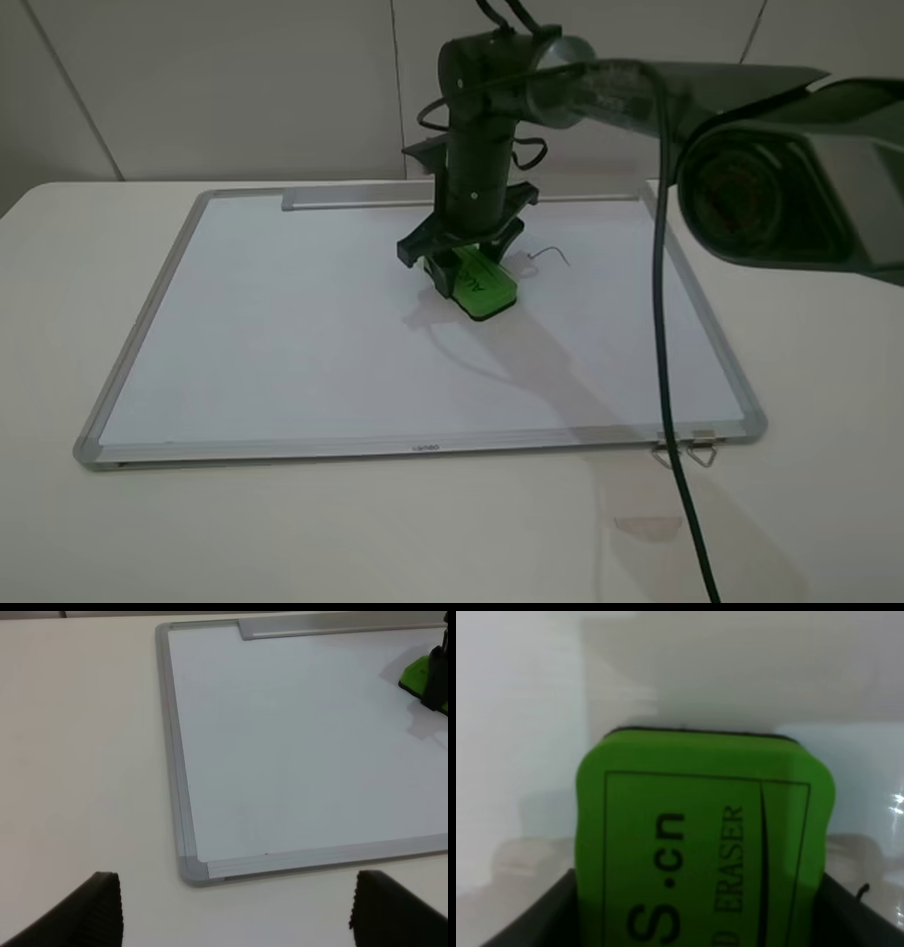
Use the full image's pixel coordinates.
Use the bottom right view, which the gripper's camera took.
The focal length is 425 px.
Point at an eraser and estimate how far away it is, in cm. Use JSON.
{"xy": [704, 843], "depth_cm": 9.8}
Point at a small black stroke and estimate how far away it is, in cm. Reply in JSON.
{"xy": [863, 891], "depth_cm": 12.8}
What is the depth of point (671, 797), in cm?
9.5
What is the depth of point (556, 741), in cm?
11.3
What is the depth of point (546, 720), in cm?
11.1
